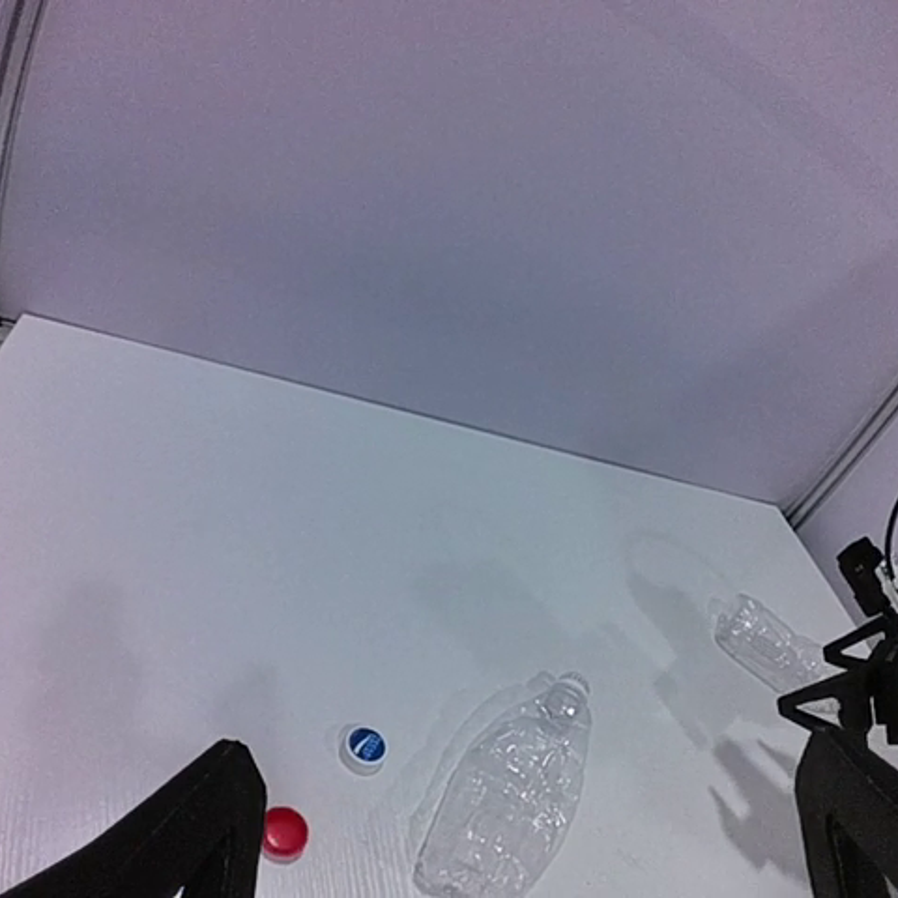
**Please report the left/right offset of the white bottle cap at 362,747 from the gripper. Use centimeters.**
Left: 9.8 cm.

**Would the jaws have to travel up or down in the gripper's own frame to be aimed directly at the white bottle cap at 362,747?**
Down.

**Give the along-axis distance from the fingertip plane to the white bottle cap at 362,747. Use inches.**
7.9 in.

